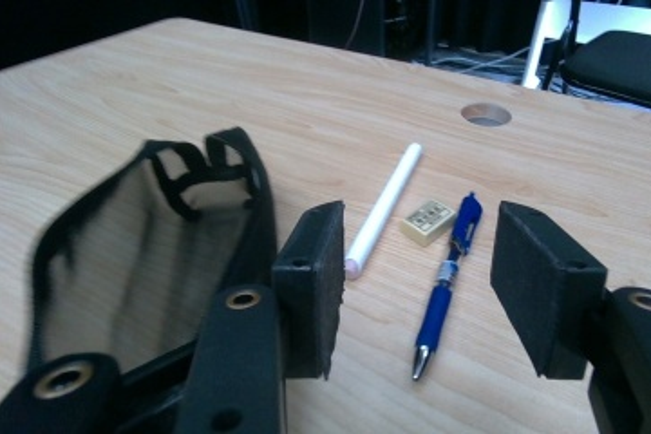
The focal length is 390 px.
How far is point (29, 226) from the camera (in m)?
0.27
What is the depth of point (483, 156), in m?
0.34
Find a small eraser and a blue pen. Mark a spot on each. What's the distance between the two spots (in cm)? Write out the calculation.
Small eraser: at (425, 225), depth ~ 25.7 cm
Blue pen: at (471, 210), depth ~ 27.1 cm
Difference in the image plane ~ 3.4 cm
Depth difference = 27.1 - 25.7 = 1.4 cm
Distance = sqrt(difference in the image plane**2 + depth difference**2) = sqrt(3.4**2 + 1.4**2) = 3.7 cm
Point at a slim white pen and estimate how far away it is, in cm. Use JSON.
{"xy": [360, 248], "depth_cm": 24.3}
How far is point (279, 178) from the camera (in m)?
0.32
